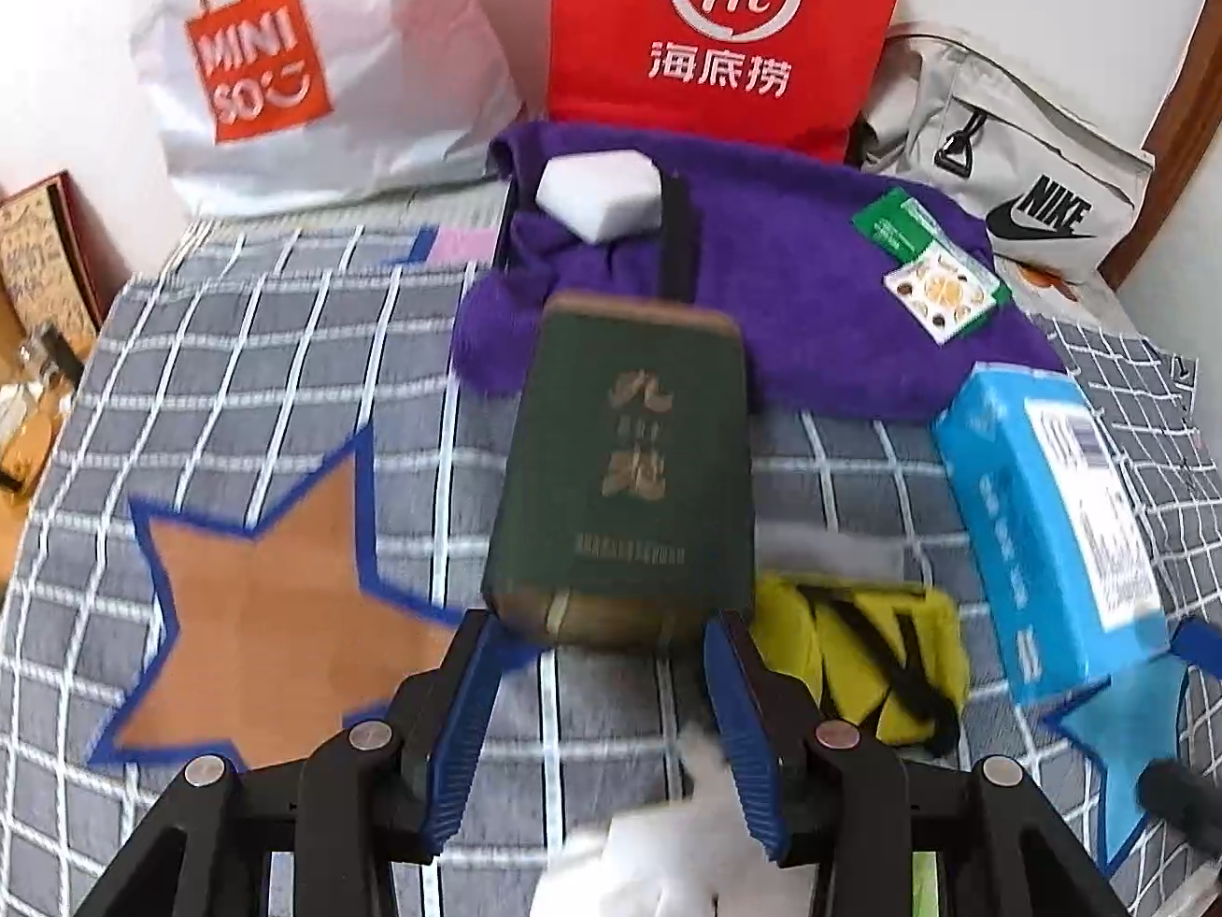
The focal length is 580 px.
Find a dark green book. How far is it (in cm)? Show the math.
Position in the image: (624, 516)
Edges: (508, 460), (750, 488)
Apparent size = √((750 - 508)² + (488 - 460)²) = 244 px
Physical size ≈ 7.6 cm
Depth = focal length × physical size / apparent size = 580 × 7.6 / 244 = 18.1 cm
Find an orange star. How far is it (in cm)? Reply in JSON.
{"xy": [287, 634], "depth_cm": 19.3}
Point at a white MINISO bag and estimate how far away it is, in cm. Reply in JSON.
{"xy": [313, 61], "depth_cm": 21.2}
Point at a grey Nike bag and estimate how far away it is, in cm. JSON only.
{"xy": [957, 120], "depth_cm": 32.2}
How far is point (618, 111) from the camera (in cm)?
34.2
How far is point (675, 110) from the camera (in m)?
0.339
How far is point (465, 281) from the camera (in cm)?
29.4
